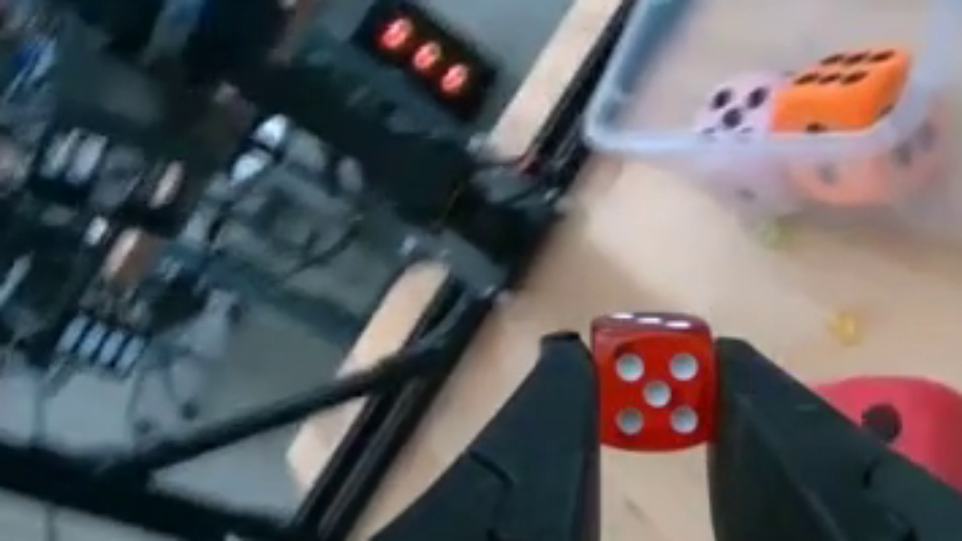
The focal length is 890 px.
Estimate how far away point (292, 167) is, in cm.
308.9
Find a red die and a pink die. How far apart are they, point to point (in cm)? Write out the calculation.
Red die: pixel (653, 357), depth: about 10.1 cm
Pink die: pixel (737, 101), depth: about 62.7 cm
Gap in the image plane: about 14.8 cm
Depth gap = 62.7 - 10.1 = 52.6 cm
Straight-line distance = sqrt(gap in the image plane^2 + depth gap^2) = sqrt(14.8^2 + 52.6^2) = 54.6 cm
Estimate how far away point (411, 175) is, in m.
0.763
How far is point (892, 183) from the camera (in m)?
0.563
